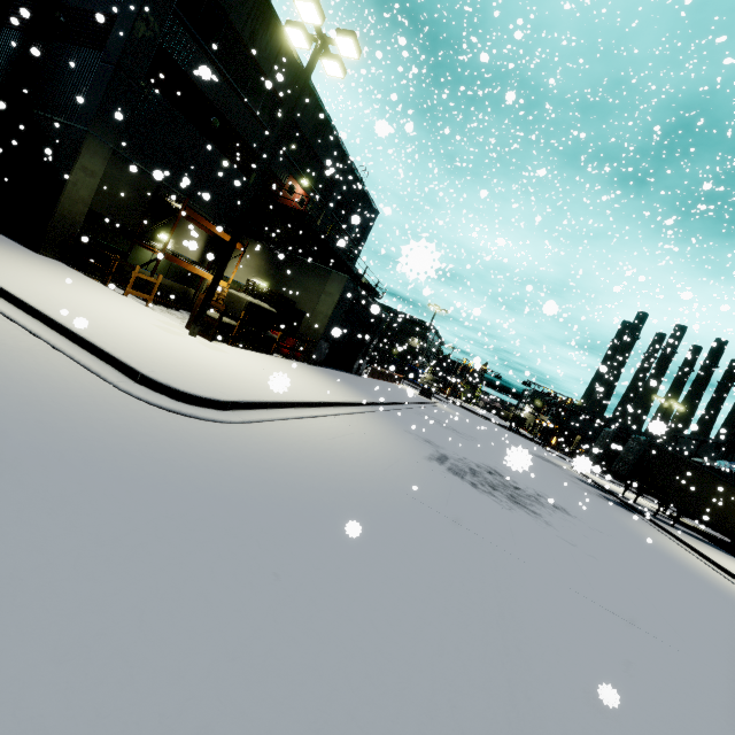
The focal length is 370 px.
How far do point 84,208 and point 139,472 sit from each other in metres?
15.4

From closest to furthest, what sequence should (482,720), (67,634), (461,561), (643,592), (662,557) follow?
(67,634) < (482,720) < (461,561) < (643,592) < (662,557)

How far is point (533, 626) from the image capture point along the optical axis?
4.33m

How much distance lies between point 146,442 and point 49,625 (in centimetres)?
262

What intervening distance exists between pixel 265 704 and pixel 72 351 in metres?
6.18

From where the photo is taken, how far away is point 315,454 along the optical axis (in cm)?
673

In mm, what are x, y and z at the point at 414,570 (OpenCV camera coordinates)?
(549, 2394, 4340)

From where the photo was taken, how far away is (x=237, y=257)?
68.7 feet

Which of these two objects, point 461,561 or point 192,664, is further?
point 461,561

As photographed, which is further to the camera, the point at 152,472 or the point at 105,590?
the point at 152,472

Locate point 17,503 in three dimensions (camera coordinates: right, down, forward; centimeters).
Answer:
(-259, 101, 272)

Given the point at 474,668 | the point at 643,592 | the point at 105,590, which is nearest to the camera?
the point at 105,590

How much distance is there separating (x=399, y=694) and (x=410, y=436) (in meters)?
10.6

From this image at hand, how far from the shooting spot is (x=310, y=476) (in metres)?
5.67

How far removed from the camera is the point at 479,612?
13.4 feet

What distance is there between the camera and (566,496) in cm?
1638

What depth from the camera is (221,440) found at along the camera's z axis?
546 centimetres

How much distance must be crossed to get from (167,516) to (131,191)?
17390 millimetres

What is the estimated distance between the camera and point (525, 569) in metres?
5.96

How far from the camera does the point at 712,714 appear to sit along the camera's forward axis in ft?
13.9

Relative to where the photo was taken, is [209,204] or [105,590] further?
[209,204]

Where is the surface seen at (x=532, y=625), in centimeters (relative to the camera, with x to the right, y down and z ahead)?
(195, 305, 435)

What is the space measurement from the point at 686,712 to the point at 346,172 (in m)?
31.7
